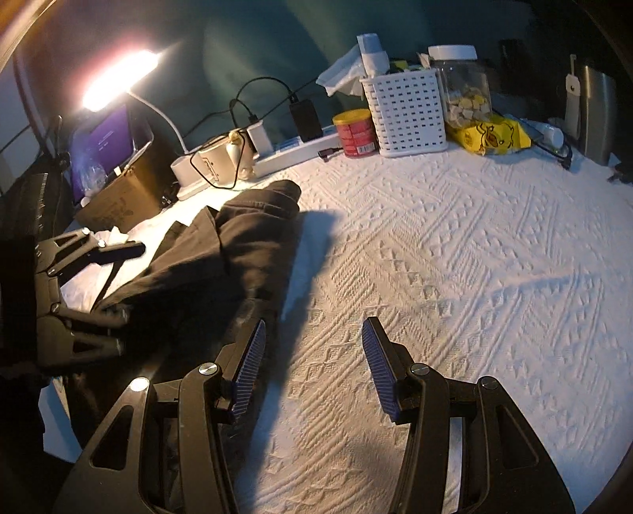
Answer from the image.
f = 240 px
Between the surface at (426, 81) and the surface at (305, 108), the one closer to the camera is the surface at (426, 81).
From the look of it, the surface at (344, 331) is 161 mm from the camera.
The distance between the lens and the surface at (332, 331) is 164 mm.
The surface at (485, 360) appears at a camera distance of 110 mm.
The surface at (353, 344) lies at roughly 152 mm from the camera.
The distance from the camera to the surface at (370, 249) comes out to 202 mm.
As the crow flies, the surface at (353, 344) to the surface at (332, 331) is 19 mm.
